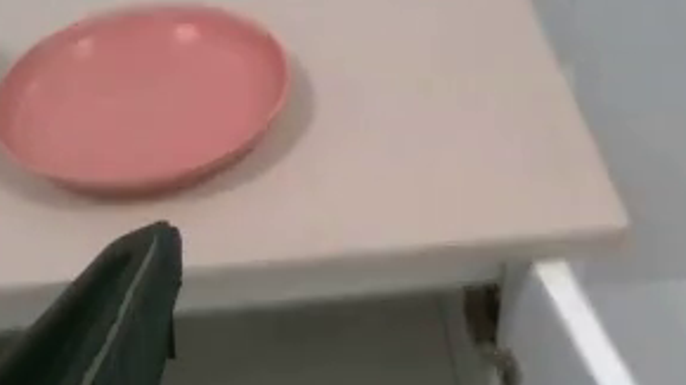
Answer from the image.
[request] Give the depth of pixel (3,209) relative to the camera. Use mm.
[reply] roughly 437 mm
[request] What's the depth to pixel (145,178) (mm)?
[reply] roughly 430 mm
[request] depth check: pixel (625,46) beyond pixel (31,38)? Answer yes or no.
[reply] yes
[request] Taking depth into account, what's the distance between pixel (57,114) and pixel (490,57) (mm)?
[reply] roughly 280 mm
